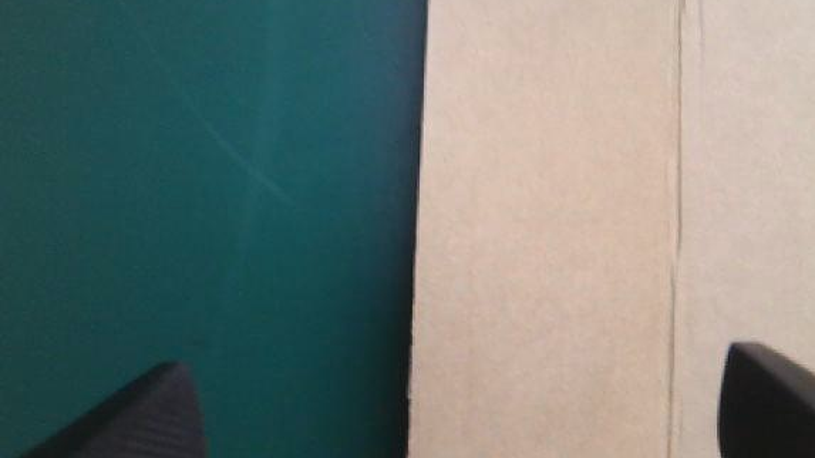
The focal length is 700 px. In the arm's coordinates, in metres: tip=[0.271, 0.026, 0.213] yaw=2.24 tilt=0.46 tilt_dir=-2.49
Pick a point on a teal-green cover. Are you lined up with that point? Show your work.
Teal-green cover: at (214, 73)
Where the gripper would land: (452, 341)
Offset right in the picture ≈ -0.092 m
Offset up in the picture ≈ 0.108 m
Picture right, in the arm's axes = (cos(yaw), sin(yaw)) = (cos(2.24), sin(2.24)) = (-0.620, 0.784)
Picture up, in the arm's axes = (-sin(yaw), cos(yaw)) = (-0.784, -0.620)
Move = offset right × picture right + offset up × picture up = -0.092 × (-0.620, 0.784) + 0.108 × (-0.784, -0.620) = (-0.028, -0.139) m
Target = tip + move = (0.271, 0.026) + (-0.028, -0.139) = (0.243, -0.113) m
Distance to move = √((-0.028)² + (-0.139)²) = 0.142 m
Lined up (within 0.02 m)? 0.142 ≥ 0.02, so no
